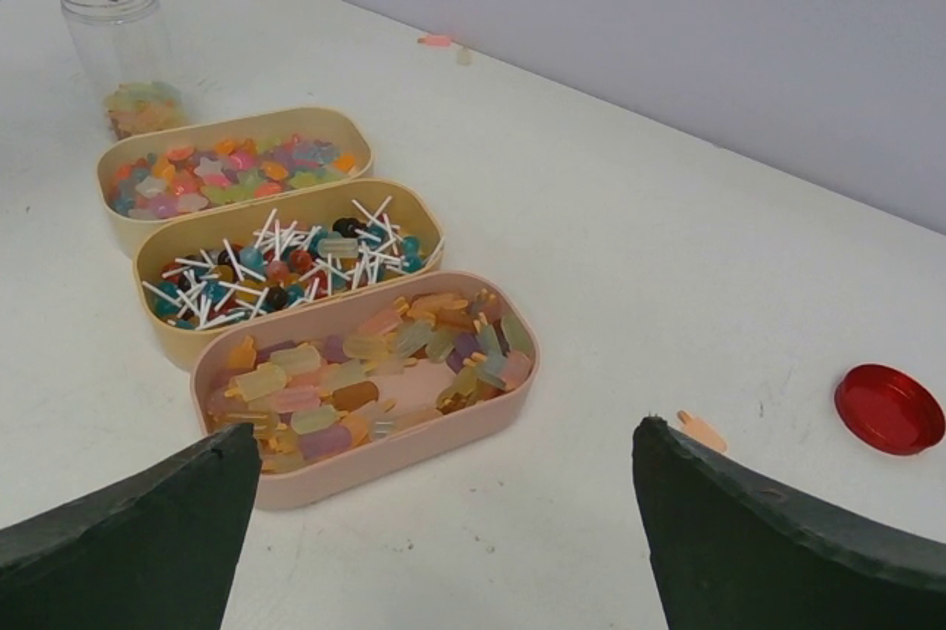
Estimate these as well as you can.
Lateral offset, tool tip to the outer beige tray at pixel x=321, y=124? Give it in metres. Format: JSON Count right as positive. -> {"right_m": -0.101}
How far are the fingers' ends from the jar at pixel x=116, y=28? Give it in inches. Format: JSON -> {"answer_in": 17.4}
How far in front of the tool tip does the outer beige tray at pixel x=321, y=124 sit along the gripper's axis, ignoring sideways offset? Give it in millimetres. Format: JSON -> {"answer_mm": 386}
